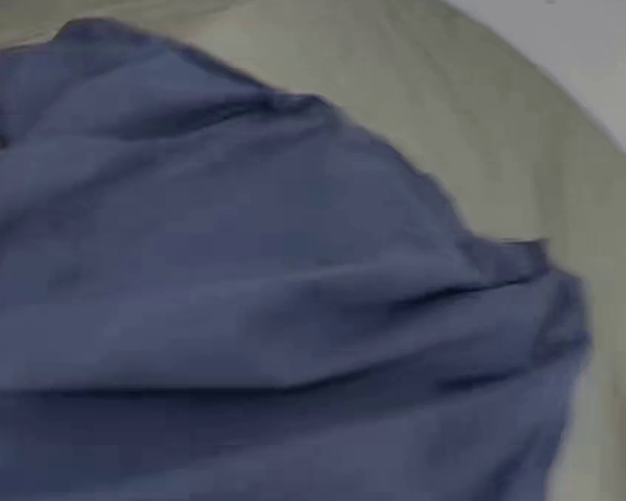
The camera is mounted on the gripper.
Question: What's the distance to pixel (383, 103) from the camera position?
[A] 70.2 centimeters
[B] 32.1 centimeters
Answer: [B] 32.1 centimeters

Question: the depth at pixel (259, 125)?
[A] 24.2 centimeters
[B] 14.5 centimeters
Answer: [A] 24.2 centimeters

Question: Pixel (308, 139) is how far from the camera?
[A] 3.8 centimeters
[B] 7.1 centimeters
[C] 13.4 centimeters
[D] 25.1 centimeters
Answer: [D] 25.1 centimeters

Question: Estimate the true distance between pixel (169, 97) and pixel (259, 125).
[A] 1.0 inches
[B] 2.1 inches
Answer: [B] 2.1 inches

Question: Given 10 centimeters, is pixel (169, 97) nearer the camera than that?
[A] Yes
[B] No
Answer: [B] No

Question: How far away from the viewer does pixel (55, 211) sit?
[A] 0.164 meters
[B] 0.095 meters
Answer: [A] 0.164 meters

